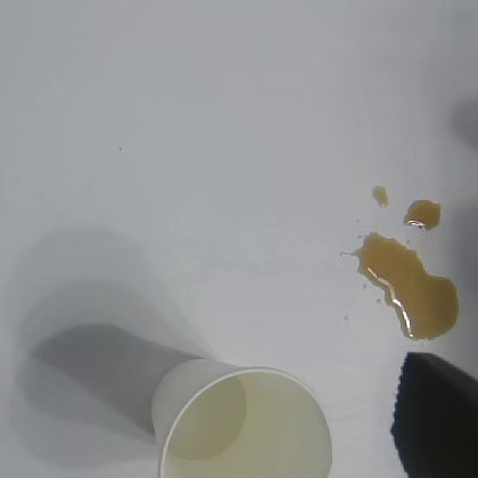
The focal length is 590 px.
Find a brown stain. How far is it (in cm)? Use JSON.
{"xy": [425, 301], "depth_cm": 34.7}
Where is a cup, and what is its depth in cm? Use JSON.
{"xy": [242, 433], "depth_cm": 31.7}
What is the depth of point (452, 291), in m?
0.35
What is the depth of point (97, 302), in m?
0.30
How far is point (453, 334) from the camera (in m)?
0.35
